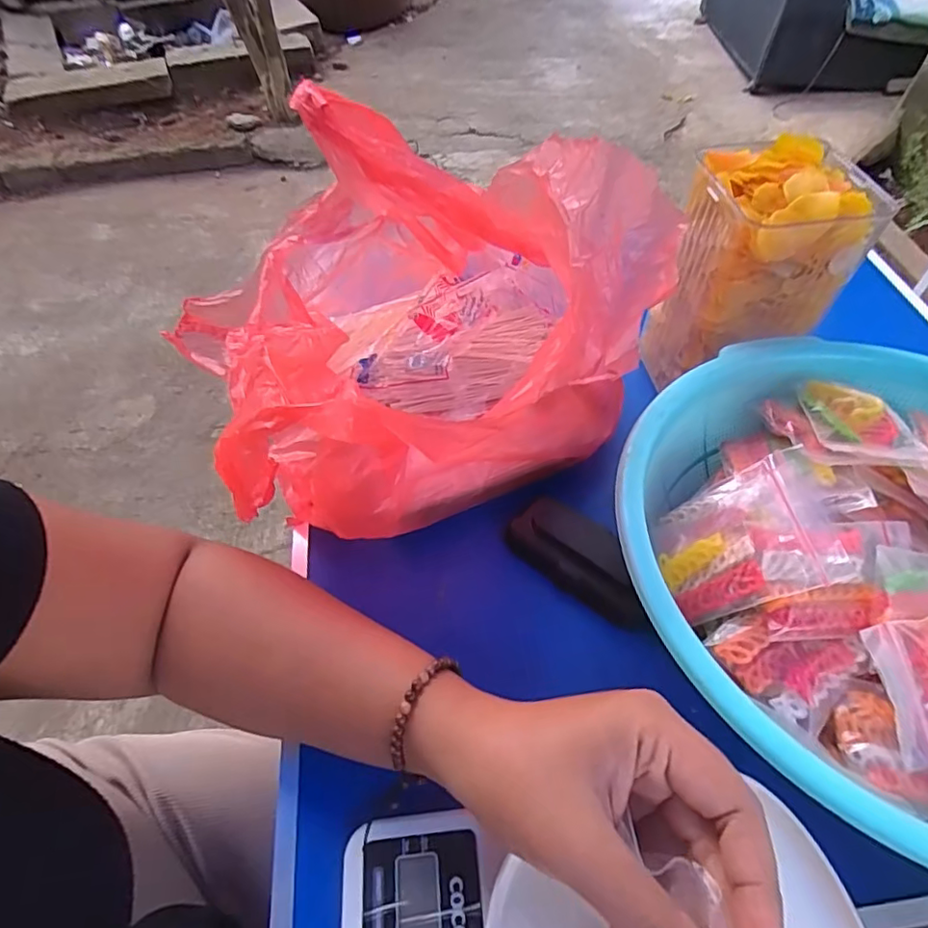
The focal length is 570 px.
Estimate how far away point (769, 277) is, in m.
0.388
